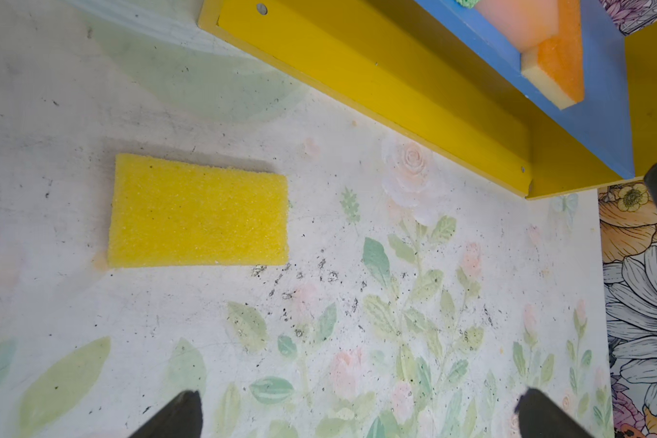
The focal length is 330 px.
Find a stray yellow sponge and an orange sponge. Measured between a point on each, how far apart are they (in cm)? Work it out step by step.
Stray yellow sponge: at (191, 214), depth ≈ 22.7 cm
Orange sponge: at (552, 63), depth ≈ 26.4 cm
Offset across the image ≈ 29.7 cm
Depth offset = 26.4 − 22.7 = 3.7 cm
Straight-line distance = √(offset across the image² + depth offset²) = √(29.7² + 3.7²) = 29.9 cm
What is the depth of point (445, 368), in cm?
38.2
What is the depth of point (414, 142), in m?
0.395
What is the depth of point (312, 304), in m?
0.292
